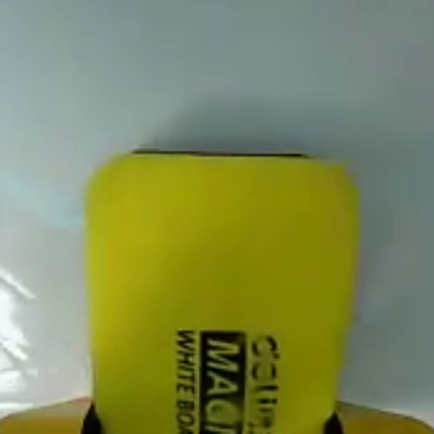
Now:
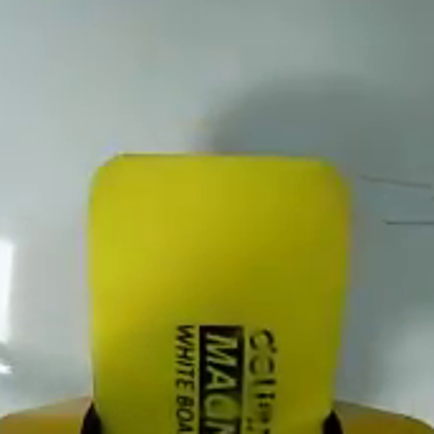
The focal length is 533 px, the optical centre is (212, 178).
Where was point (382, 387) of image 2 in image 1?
out of view
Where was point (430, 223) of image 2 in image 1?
hidden
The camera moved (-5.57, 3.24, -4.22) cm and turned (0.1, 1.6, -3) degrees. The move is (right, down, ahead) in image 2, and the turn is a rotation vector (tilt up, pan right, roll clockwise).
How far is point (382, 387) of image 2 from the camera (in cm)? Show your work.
Match in image 1: out of view, so can't triangulate
Depth ≈ 16.6 cm
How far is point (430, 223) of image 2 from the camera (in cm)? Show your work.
Match in image 1: hidden, so can't triangulate
Depth ≈ 16.4 cm
